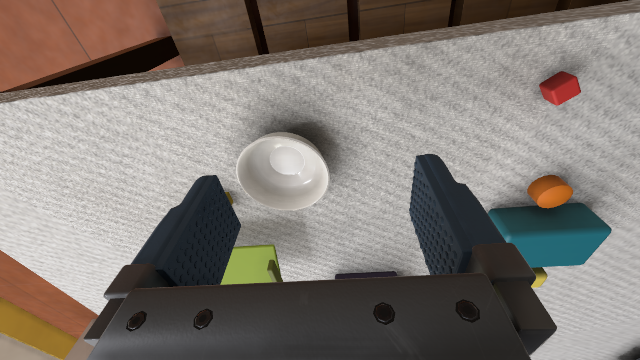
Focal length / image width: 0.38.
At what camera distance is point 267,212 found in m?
0.43

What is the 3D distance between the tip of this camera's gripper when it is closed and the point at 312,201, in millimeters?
223

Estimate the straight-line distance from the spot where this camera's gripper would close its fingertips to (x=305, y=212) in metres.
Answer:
0.30

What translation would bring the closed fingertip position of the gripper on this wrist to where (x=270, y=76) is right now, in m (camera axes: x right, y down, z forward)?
(-0.056, -0.127, 0.161)

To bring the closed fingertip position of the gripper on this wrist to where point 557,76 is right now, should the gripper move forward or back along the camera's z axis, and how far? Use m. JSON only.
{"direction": "forward", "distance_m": 0.144}

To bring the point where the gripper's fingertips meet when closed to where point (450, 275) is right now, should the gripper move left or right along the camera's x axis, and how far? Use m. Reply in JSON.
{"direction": "right", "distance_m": 0.033}

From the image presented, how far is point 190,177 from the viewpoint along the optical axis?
0.39m

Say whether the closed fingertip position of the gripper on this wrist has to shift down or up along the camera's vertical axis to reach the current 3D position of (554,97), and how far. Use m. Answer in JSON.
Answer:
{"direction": "up", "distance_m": 0.097}

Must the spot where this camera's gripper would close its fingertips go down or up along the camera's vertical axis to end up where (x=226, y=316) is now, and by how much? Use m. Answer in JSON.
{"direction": "down", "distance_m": 0.026}

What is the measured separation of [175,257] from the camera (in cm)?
9.1

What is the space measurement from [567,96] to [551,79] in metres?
0.02

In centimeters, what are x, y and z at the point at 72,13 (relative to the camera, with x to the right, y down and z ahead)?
(-94.3, -63.5, 96.6)

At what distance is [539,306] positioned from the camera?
6.0cm

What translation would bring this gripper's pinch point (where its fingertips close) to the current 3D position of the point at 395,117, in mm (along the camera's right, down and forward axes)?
(96, -86, 187)

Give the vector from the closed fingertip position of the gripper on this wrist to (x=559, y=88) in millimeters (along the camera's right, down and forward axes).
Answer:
(254, -104, 136)

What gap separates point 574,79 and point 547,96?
0.03 metres

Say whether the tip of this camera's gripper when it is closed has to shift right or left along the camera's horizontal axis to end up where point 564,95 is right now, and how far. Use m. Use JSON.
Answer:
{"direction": "right", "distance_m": 0.263}

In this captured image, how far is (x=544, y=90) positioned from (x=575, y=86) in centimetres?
2.4

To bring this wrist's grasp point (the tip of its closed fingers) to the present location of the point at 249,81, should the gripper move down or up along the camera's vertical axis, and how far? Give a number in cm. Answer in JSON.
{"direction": "up", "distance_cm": 12.3}

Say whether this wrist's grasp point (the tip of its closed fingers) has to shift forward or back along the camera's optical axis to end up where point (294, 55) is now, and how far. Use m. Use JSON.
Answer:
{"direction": "forward", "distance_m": 0.170}
